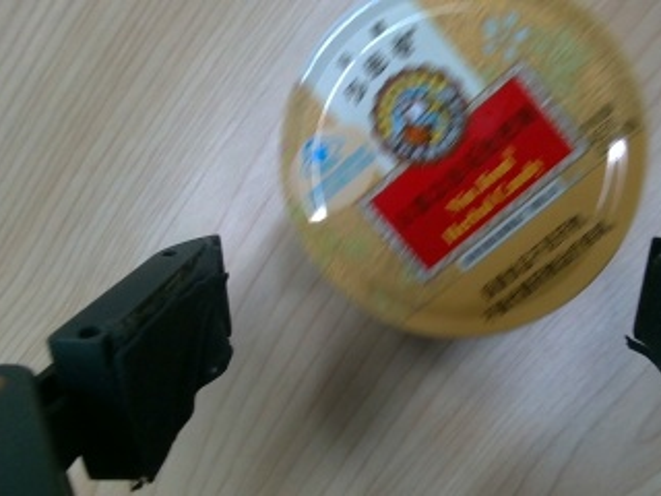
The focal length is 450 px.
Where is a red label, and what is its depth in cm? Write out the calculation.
Position in the image: (449, 195)
Edges: (399, 236), (544, 113)
Size in the image = sqrt((544 - 399)^2 + (236 - 113)^2) = 190 px
True size ≈ 3.5 cm
Depth = focal length * true size / size in the image = 450 * 3.5 / 190 = 8.3 cm
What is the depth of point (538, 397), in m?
0.114
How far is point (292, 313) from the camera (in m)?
0.115
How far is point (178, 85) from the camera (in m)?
0.107
